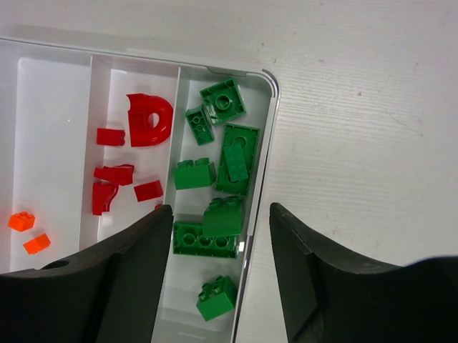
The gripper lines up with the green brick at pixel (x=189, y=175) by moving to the left.
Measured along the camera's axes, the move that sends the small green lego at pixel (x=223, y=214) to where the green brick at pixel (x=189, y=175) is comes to 2.9 cm left, 3.3 cm up and 0.5 cm forward.
